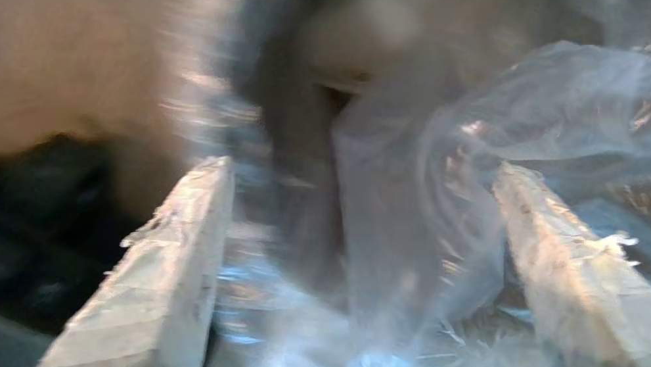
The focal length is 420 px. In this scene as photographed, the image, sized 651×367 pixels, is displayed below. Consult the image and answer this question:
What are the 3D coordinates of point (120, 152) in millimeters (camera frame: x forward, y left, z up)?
(490, 236, 35)

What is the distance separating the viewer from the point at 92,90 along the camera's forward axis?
0.455 m

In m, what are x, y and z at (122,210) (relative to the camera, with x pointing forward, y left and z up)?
(0.533, 0.255, -0.034)

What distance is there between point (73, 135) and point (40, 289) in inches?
8.79

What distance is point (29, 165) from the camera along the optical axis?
41.1 cm

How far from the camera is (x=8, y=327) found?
11.71 inches

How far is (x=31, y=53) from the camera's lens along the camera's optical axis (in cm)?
44.1

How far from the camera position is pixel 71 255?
14.09 inches

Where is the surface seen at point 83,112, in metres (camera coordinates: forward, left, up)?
(0.471, 0.267, 0.077)

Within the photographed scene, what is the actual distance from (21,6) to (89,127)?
12.9 centimetres

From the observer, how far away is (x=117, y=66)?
0.438 m

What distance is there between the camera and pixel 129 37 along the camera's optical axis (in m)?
0.423

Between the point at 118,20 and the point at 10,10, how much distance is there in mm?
108

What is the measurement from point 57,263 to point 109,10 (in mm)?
240

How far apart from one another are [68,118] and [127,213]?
0.130 metres

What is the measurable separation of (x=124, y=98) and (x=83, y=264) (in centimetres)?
18.6

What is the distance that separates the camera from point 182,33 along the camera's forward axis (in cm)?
41.7

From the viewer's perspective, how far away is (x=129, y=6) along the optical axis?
408 mm
